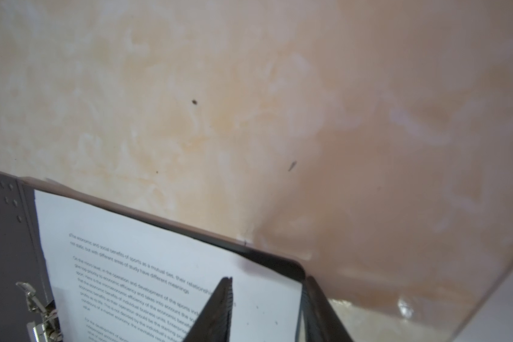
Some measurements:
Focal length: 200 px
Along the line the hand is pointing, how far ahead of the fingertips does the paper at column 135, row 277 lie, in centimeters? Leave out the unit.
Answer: 3.5
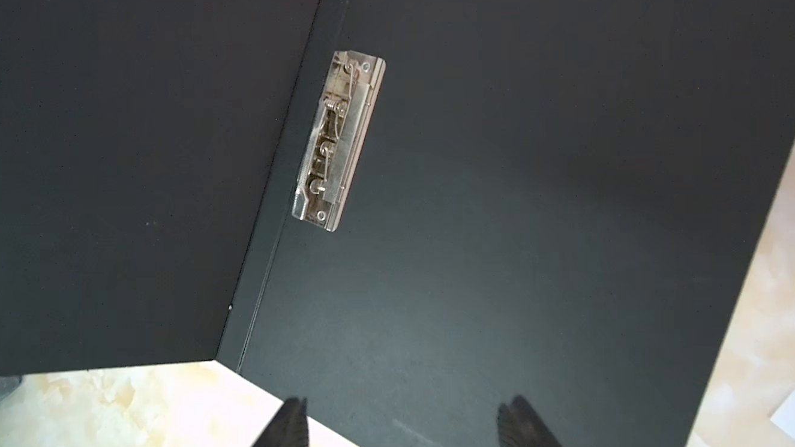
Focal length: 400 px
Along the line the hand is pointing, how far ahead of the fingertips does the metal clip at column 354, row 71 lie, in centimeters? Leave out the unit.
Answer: 17.9
